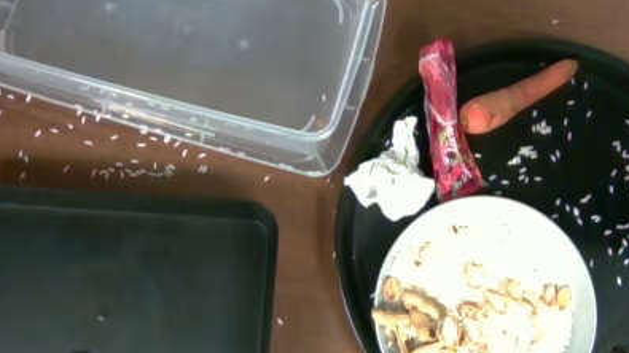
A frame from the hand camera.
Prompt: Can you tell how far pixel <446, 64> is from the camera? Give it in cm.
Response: About 43.0 cm from the camera.

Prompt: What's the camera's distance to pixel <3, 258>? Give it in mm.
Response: 424 mm, roughly.

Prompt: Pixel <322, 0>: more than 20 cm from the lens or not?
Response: yes

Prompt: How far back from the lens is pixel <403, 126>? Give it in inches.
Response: Its depth is about 17.2 in.

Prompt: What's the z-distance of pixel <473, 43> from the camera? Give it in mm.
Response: Around 473 mm.

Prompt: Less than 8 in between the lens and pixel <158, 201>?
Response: no

